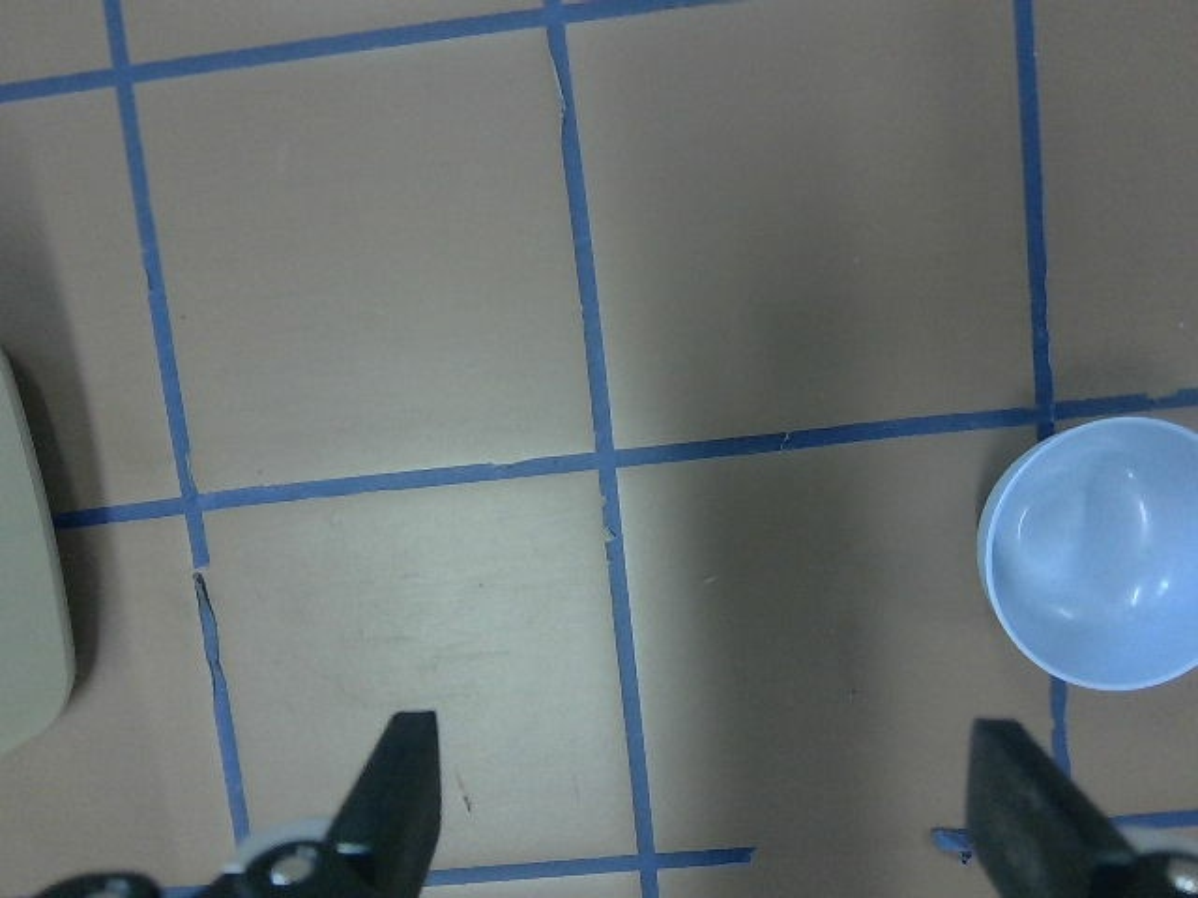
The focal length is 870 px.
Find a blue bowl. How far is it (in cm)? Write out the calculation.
Pixel: (1088, 534)
Endpoints: (1087, 425), (1087, 685)
Apparent size = 685 - 425 = 260 px
Physical size ≈ 13.3 cm
Depth = focal length × physical size / apparent size = 870 × 13.3 / 260 = 44.5 cm
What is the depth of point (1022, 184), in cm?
46.2
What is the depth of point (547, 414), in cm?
48.8
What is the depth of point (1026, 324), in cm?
47.0
